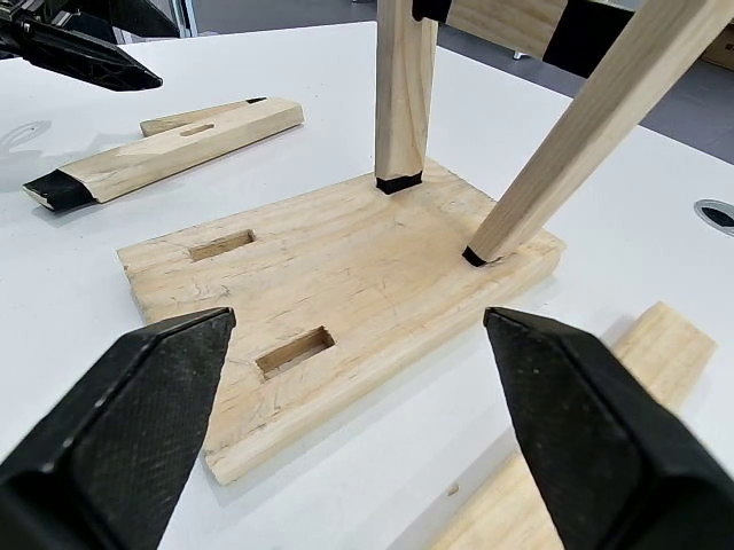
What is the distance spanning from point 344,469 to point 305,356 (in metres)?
0.053

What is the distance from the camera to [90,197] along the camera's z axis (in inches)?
10.07

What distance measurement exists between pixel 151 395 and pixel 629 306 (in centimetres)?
26.7

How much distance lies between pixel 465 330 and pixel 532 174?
0.088m

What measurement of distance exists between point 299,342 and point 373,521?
8.1 centimetres

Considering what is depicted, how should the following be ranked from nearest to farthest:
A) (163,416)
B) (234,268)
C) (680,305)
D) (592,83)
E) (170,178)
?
(163,416)
(592,83)
(234,268)
(680,305)
(170,178)

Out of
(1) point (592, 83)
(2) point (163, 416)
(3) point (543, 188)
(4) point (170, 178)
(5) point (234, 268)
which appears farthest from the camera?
(4) point (170, 178)

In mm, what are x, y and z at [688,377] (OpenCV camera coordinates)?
(159, 39, 169)

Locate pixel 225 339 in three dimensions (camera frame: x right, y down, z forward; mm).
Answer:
(-38, 11, 97)

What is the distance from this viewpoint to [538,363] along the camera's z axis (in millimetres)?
74

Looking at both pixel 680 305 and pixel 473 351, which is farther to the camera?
pixel 680 305

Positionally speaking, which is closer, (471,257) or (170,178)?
(471,257)

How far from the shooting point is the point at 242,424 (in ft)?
0.443

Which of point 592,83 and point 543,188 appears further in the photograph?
point 543,188

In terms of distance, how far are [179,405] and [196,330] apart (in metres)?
0.017

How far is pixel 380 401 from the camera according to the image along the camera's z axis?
172 mm

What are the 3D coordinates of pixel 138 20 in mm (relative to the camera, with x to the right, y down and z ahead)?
(-181, -226, 280)

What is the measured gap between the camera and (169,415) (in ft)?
0.230

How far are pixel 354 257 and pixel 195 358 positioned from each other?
13.1 centimetres

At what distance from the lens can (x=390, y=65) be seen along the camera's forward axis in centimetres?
20.7

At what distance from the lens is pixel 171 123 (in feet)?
1.074

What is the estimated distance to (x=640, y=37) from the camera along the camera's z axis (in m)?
0.114

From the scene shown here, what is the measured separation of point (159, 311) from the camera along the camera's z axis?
0.553 ft
